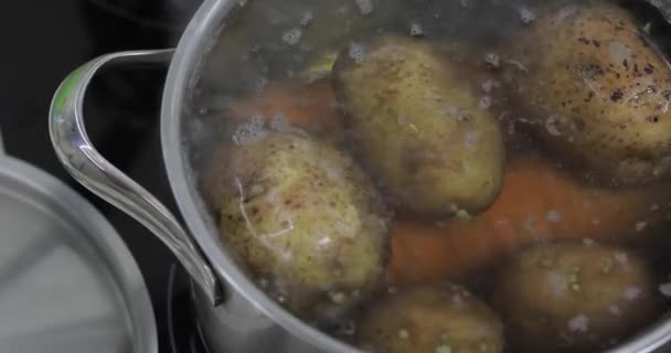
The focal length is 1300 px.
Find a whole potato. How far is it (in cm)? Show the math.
Position in the image: (299, 220)
Opposite edges: (231, 147), (365, 290)
Span in the image = √((365 - 231)² + (290 - 147)²) = 196 px
True span ≈ 8.0 cm
Depth = focal length × true span / span in the image = 1300 × 8.0 / 196 = 53.1 cm
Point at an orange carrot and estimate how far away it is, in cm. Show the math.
Position in the image: (295, 106)
Opposite edges: (234, 102), (339, 111)
Span in the image = √((339 - 234)² + (111 - 102)²) = 105 px
True span ≈ 4.5 cm
Depth = focal length × true span / span in the image = 1300 × 4.5 / 105 = 55.7 cm
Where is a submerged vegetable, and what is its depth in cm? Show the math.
Position in the image: (522, 223)
Opposite edges: (392, 254), (668, 190)
Span in the image = √((668 - 392)² + (254 - 190)²) = 283 px
True span ≈ 12.0 cm
Depth = focal length × true span / span in the image = 1300 × 12.0 / 283 = 55.1 cm
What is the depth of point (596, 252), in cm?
54.5
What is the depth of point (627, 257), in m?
0.548
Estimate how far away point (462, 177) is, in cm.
54.6
